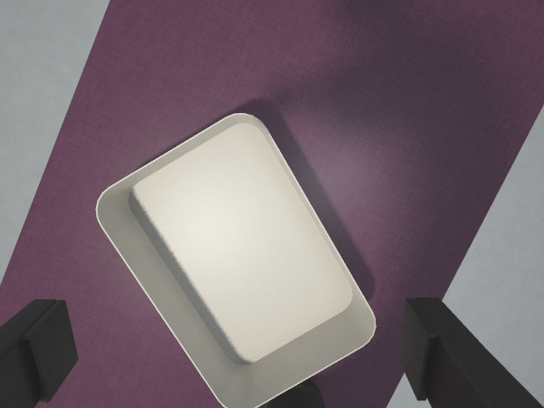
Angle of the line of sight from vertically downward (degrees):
8 deg
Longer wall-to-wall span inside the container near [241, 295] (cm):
28.8 cm
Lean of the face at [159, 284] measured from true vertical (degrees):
0 deg
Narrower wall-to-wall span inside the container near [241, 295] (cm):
19.6 cm
